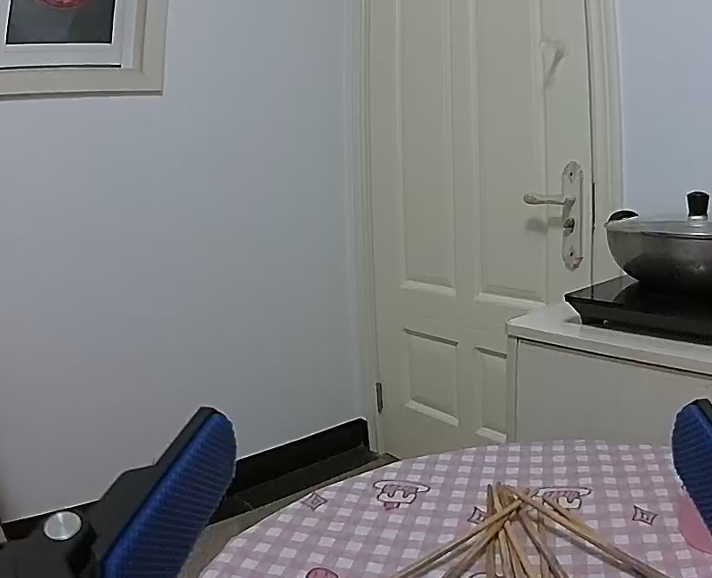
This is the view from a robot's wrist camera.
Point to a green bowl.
Green bowl not visible.

